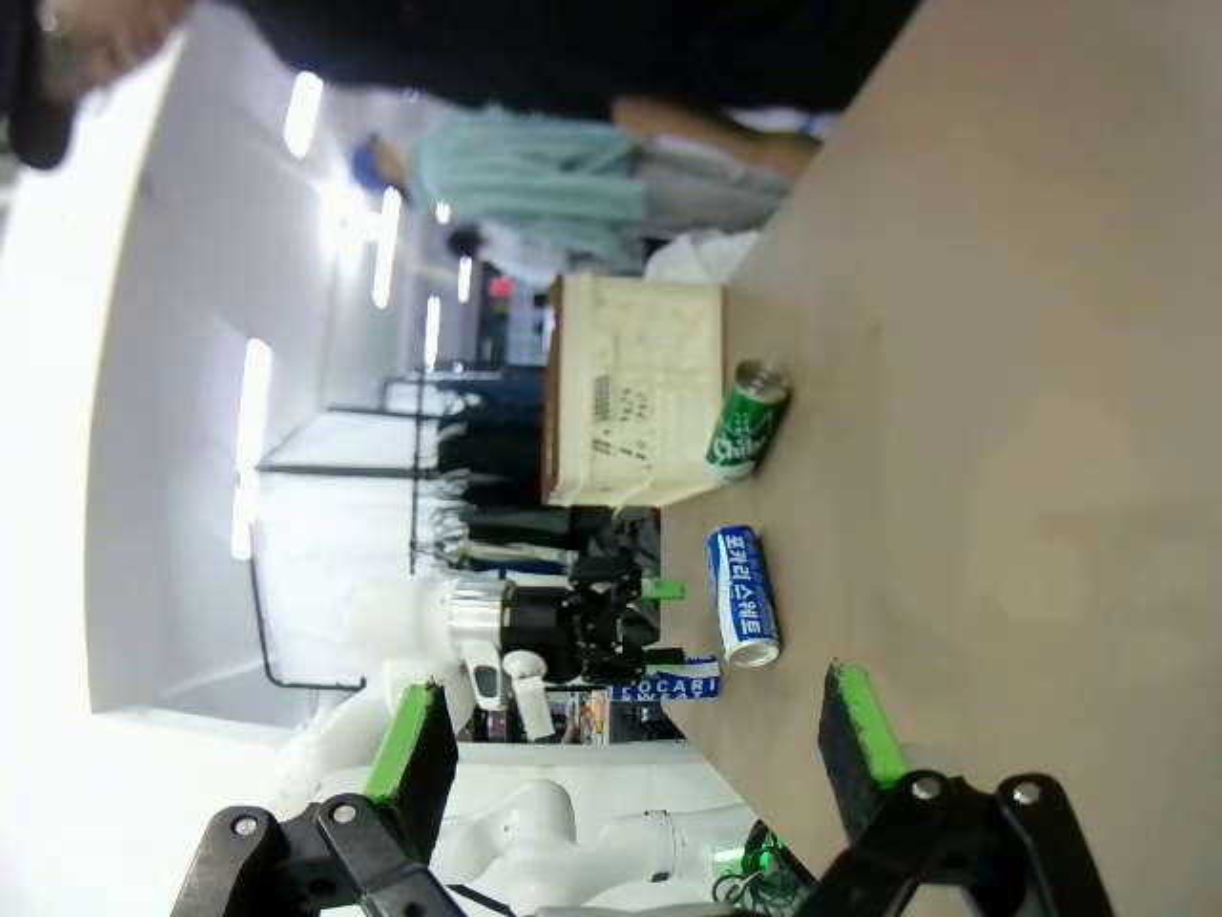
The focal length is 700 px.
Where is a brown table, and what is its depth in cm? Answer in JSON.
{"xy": [993, 383], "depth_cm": 32.3}
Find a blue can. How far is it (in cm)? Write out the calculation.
Pixel: (747, 598)
Edge pixels: (731, 528), (755, 665)
Span in the image = sqrt((755 - 731)^2 + (665 - 528)^2) = 139 px
Actual span: about 13.4 cm
Distance = focal length * actual span / span in the image = 700 * 13.4 / 139 = 67.5 cm
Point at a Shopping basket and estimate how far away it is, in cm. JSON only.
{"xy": [642, 411], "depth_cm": 81.3}
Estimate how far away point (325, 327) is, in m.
3.786
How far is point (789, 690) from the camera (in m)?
0.586
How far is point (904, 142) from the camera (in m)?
0.405
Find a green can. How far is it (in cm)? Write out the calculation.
Pixel: (747, 423)
Edge pixels: (722, 412), (774, 431)
Span in the image = sqrt((774 - 722)^2 + (431 - 412)^2) = 55 px
Actual span: about 5.3 cm
Distance = focal length * actual span / span in the image = 700 * 5.3 / 55 = 67.5 cm
